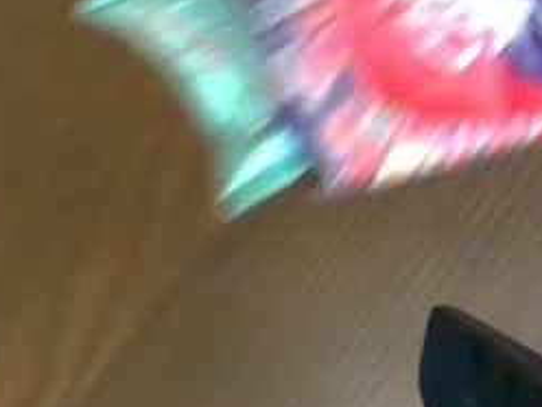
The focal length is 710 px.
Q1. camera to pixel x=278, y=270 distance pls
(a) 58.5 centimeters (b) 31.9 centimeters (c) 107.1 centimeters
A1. b

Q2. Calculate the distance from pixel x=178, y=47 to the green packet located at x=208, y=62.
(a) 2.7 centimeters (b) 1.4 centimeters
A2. b

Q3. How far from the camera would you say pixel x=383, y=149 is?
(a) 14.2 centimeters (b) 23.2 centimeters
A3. b

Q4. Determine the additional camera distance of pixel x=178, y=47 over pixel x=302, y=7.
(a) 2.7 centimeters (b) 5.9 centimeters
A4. b

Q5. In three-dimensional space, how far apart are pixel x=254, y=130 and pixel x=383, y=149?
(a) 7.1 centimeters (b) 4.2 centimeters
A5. a

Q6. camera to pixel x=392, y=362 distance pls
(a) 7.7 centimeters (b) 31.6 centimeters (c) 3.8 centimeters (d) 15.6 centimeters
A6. b

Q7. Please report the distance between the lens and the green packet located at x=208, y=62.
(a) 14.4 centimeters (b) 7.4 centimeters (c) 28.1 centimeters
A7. c

